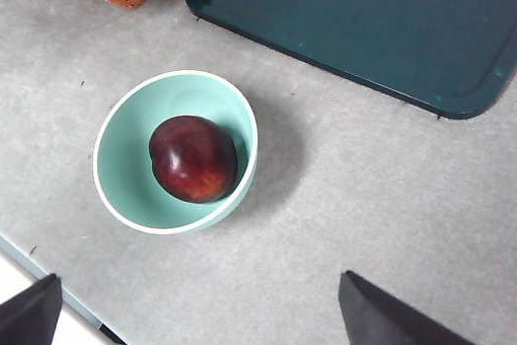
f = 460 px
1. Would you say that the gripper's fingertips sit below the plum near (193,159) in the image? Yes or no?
Yes.
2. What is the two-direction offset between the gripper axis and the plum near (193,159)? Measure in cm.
You'd move 0.6 centimeters left and 2.6 centimeters down.
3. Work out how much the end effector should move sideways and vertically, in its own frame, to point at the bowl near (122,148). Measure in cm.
It's 6.0 centimeters left and 3.3 centimeters down in the gripper's frame.
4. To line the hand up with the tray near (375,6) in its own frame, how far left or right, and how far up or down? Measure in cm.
The in-plane displacement from the gripper axis to the tray near (375,6) amounts to 13.4 centimeters right and 6.7 centimeters up.
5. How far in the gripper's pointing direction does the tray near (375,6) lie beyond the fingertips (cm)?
The tray near (375,6): 27.2 centimeters.
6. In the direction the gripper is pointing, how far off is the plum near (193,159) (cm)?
Still 18.2 centimeters.
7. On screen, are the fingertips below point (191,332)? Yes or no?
No.
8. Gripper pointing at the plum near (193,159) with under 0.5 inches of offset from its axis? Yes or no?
no
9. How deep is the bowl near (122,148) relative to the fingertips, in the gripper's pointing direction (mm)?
226 millimeters in the pointing direction.
